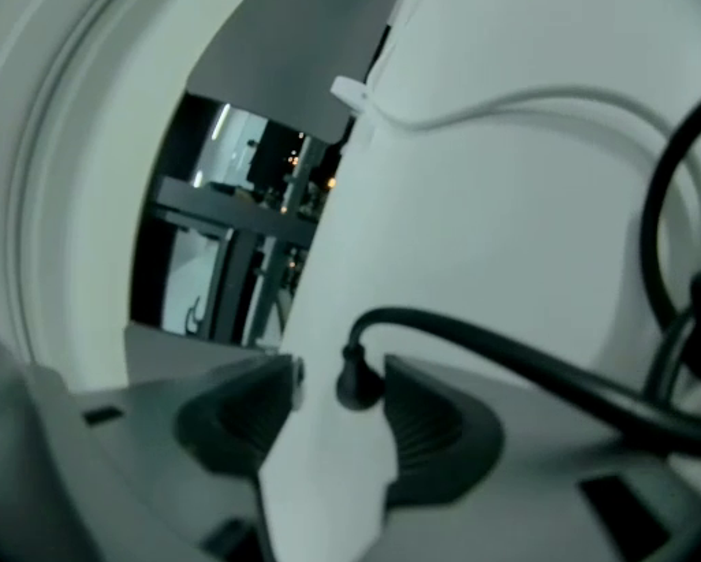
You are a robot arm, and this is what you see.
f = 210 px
(1) How far is the point at (234,267) beyond the point at (350,211) as seen from the camera? Use mm. Roughly is fine.
Solution: 349 millimeters
(2) Find the black plug. Give the pixel, then the depth in mm.
Solution: (361,380), 100 millimeters
(3) Give me the range from the camera to the point at (439,121). Use mm. Roughly is fine.
Solution: 114 millimeters
